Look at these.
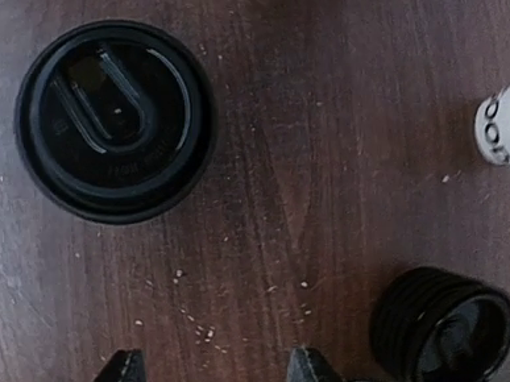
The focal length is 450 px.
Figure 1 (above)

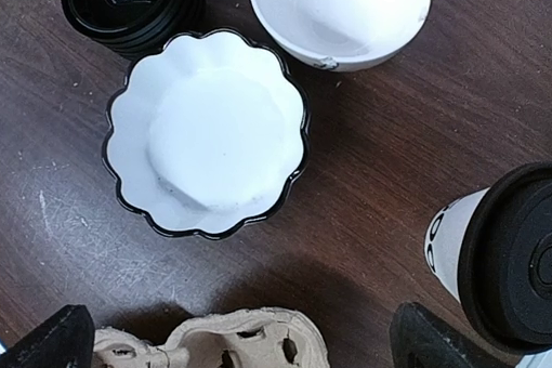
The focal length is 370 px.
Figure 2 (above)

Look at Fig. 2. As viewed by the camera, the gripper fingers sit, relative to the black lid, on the left.
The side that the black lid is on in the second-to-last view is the left.
